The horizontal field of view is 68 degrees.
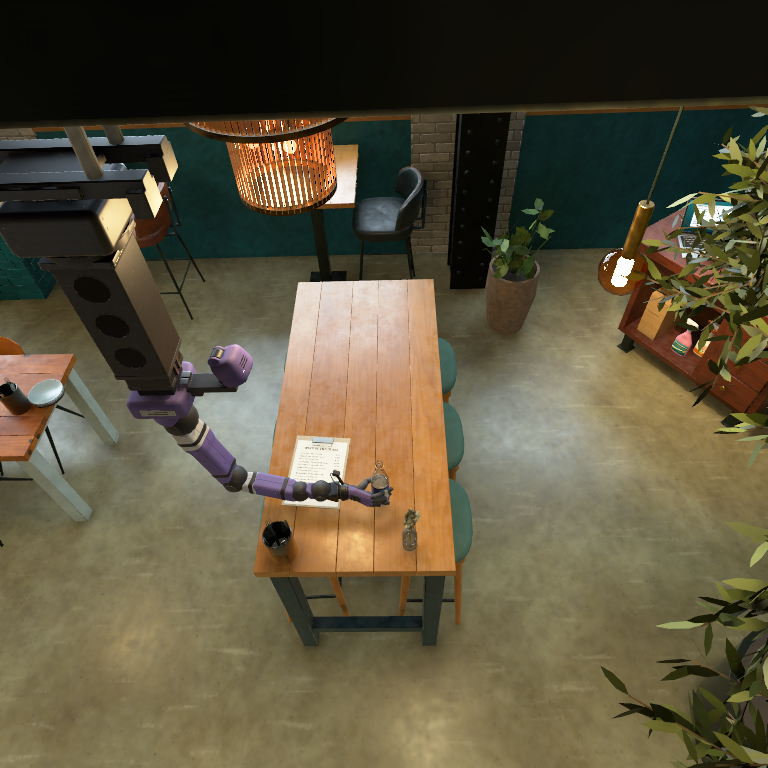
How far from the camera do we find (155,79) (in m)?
0.080

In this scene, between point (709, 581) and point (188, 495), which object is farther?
point (188, 495)

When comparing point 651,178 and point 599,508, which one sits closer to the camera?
point 599,508

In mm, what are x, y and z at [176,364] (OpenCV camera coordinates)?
(-611, -57, 1671)

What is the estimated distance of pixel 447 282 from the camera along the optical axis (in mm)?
4617

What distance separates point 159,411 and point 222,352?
0.272m

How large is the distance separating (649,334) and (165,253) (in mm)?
3910

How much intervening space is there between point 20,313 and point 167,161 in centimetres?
413.7

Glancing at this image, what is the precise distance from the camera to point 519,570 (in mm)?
3080

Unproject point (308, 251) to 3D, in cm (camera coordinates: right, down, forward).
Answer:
(-64.8, -113.6, 486.7)

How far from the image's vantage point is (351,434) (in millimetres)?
2417

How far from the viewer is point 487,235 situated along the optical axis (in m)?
3.820

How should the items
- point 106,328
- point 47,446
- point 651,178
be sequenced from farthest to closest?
1. point 651,178
2. point 47,446
3. point 106,328

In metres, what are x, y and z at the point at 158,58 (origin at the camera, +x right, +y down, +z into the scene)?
(-0.031, -0.044, 0.077)

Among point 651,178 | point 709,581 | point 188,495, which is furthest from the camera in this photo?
point 651,178

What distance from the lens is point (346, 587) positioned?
3.054 metres

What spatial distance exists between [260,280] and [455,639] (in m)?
3.159

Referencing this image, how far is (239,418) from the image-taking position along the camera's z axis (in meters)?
3.807

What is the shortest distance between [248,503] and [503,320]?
2.156 meters

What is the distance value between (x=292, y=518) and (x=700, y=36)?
7.252ft

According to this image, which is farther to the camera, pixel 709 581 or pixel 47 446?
pixel 47 446

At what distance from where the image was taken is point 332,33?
0.075m

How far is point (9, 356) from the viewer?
3.192 meters
